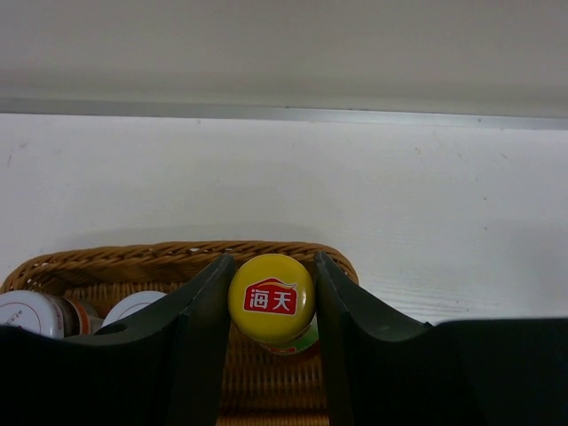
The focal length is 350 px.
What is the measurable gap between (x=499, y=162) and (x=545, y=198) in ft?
0.183

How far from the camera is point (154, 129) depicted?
41.1 cm

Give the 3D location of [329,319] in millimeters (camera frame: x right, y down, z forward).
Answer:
(12, 27, 92)

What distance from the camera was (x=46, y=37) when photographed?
36.1cm

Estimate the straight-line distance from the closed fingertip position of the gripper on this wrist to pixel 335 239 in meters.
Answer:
0.203

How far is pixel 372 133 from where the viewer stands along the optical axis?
0.390m

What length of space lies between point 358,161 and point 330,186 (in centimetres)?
4.3

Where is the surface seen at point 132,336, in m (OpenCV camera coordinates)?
(-0.029, 0.023, 0.065)

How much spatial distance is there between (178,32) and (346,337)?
36.2cm

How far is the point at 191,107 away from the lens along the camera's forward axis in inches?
16.54

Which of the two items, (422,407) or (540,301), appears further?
(540,301)

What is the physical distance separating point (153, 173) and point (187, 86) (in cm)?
11.5

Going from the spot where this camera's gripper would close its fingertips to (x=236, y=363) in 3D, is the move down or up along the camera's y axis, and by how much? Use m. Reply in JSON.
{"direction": "down", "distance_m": 0.108}

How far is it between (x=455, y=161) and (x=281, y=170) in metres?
0.186

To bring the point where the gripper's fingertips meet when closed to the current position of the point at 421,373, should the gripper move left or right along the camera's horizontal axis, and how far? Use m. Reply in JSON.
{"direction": "right", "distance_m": 0.020}

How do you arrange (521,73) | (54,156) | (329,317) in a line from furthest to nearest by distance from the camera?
(54,156) > (521,73) > (329,317)

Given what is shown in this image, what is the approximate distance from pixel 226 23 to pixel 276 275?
0.284 meters

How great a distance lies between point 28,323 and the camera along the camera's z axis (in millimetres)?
228

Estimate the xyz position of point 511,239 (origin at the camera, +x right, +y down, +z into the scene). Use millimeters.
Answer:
(219, 22, 335)

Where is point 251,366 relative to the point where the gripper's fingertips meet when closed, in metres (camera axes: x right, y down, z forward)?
(-0.024, 0.110, 0.151)

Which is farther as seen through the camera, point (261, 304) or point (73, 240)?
point (73, 240)

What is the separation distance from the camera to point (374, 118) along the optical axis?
402mm

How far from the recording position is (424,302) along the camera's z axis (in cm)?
31.7

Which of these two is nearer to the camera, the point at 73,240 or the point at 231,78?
the point at 73,240

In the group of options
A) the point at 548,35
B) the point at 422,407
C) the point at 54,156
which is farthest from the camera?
the point at 54,156

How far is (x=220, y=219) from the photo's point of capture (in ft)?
1.184

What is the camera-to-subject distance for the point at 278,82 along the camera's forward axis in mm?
397
